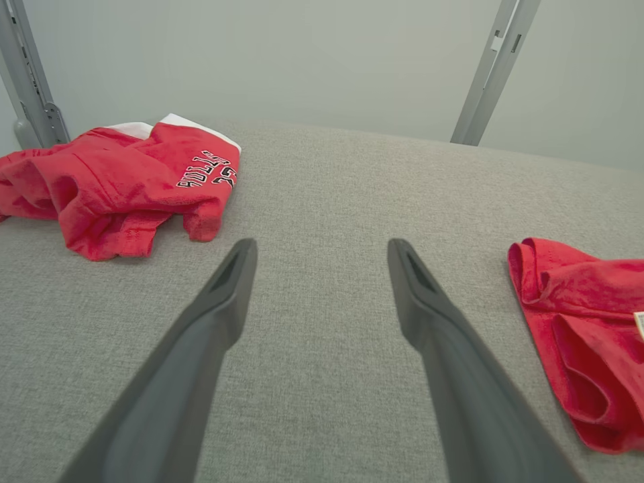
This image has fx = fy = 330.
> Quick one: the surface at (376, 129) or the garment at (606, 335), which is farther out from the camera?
It would be the surface at (376, 129).
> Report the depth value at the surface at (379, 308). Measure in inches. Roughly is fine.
Around 9in.
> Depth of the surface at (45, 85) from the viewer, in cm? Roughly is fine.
I'd say 71cm.
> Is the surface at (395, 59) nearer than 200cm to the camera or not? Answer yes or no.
yes
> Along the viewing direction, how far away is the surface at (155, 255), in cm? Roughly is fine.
24cm, roughly.
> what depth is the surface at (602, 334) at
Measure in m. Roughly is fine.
0.21m or so.
